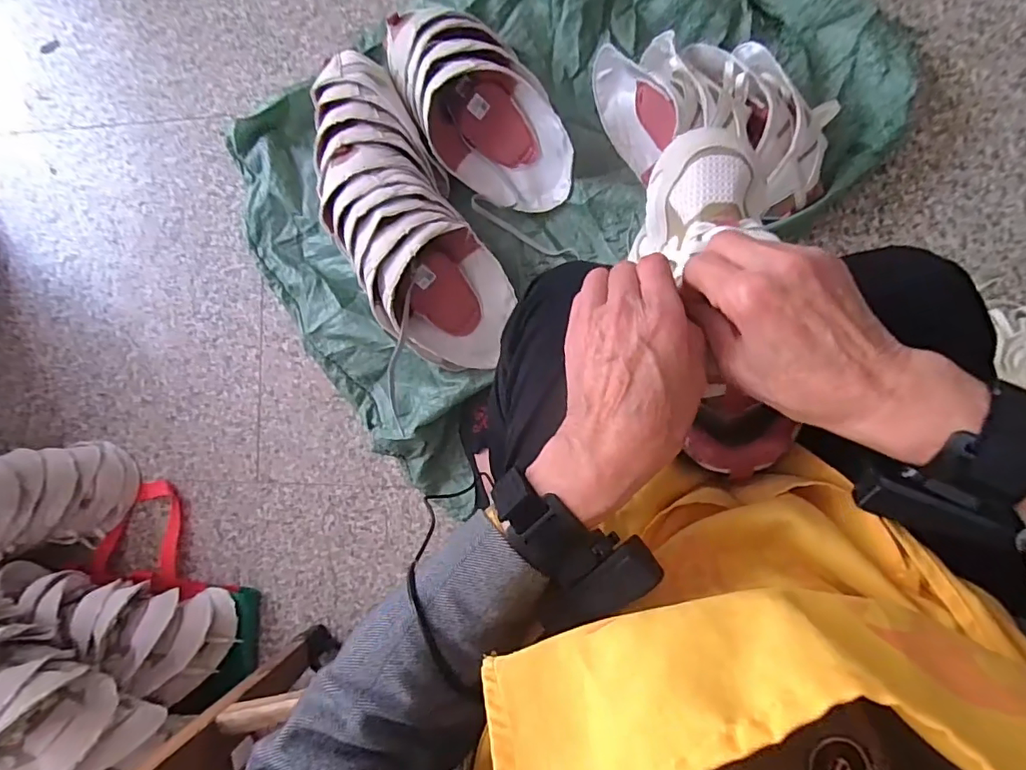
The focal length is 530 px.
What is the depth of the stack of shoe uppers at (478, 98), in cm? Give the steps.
Opposite edges: (426, 8), (539, 213)
True size ≈ 31.7 cm
Size in pixels = √((539 - 426)² + (213 - 8)²) = 234 px
Depth = focal length × true size / size in pixels = 530 × 31.7 / 234 = 71.8 cm
